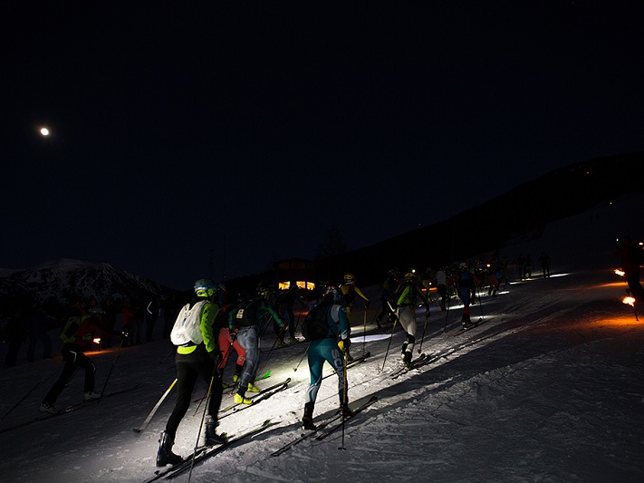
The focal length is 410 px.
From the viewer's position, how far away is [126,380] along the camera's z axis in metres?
11.4

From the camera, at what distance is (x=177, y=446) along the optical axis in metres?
5.98

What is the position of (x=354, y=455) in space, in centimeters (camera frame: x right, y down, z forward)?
(39, 260, 503)

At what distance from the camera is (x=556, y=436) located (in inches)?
197

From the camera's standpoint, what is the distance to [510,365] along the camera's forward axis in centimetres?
814

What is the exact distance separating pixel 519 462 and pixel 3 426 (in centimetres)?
926

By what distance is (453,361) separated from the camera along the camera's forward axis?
9.38 metres

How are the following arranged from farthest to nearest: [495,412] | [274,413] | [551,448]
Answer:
1. [274,413]
2. [495,412]
3. [551,448]

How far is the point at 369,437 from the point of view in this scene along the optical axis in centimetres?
553

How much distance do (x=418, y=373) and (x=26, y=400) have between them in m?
9.52

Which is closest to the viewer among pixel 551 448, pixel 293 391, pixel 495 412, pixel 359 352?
pixel 551 448

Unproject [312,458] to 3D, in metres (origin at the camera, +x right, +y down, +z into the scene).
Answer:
(-0.11, 2.65, 5.05)

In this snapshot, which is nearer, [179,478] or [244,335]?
[179,478]

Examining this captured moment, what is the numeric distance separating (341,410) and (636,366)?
5.13 meters

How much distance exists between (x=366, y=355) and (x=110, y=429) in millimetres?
6391

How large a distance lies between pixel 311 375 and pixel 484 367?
392 cm

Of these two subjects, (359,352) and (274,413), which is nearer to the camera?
(274,413)

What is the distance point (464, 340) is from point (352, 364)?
11.8 feet

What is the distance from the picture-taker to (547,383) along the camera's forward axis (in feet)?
22.4

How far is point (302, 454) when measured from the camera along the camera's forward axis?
519cm

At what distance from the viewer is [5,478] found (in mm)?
5274

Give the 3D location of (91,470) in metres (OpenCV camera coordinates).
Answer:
(-2.99, 2.98, 5.29)
